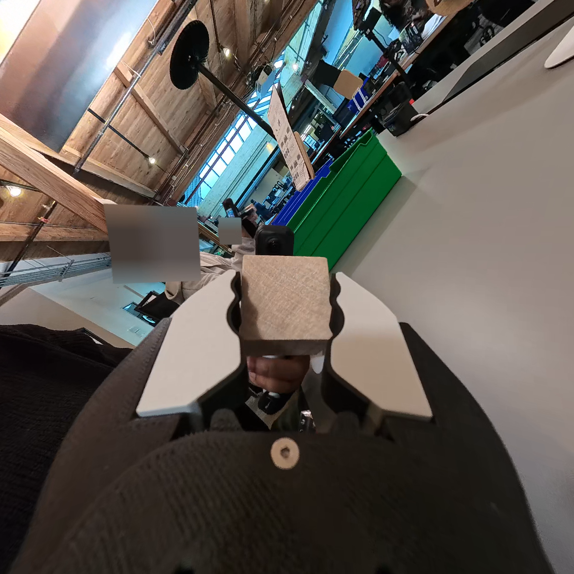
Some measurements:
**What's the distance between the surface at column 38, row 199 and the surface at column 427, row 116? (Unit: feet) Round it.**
15 feet

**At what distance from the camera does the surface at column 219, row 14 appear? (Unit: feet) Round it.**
13 feet

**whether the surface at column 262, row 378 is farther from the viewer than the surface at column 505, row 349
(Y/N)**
Y

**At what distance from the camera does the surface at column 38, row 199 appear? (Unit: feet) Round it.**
11 feet

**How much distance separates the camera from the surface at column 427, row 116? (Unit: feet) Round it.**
2 feet

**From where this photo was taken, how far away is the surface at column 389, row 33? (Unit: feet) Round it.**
15 feet

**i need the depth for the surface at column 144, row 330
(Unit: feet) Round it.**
14 feet

